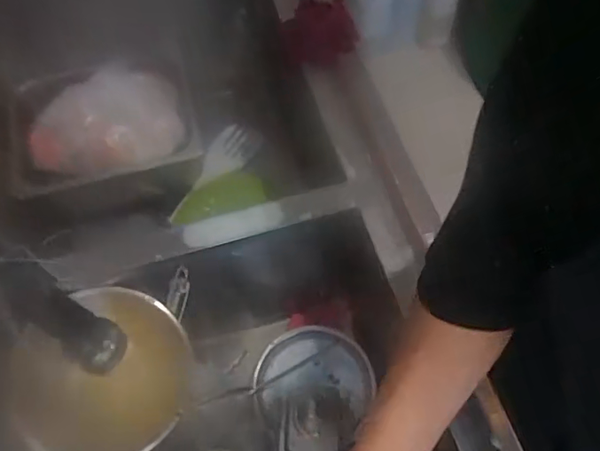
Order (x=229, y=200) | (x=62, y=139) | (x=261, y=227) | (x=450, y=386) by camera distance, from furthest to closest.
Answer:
(x=229, y=200)
(x=62, y=139)
(x=261, y=227)
(x=450, y=386)

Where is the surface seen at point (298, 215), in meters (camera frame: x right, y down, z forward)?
(-0.002, -0.012, 0.640)

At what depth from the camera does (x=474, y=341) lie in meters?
0.41

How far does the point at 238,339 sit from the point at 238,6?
62.6 centimetres

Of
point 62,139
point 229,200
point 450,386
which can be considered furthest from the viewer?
point 229,200

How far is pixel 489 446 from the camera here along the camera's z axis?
1.674ft

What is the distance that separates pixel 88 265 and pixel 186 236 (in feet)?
0.38

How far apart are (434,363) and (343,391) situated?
436mm

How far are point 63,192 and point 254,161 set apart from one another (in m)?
0.36

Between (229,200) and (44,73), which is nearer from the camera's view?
(44,73)

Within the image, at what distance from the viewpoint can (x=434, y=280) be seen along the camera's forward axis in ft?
1.33

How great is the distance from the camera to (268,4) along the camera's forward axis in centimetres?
101.5

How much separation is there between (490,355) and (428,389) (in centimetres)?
5.5

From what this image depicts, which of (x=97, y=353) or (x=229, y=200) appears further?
(x=229, y=200)

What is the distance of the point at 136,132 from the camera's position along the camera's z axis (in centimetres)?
89.8

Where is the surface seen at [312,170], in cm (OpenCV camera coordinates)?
(2.7, -11.9, 114.2)

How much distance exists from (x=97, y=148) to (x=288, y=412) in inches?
20.93

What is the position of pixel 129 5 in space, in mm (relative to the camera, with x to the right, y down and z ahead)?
(-312, -402, 963)

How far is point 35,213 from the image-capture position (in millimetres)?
932

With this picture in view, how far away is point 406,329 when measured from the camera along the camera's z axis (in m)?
0.41

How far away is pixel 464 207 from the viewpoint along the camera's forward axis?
0.37 meters

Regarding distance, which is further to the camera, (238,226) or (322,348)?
(322,348)

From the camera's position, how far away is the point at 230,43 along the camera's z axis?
1118 mm
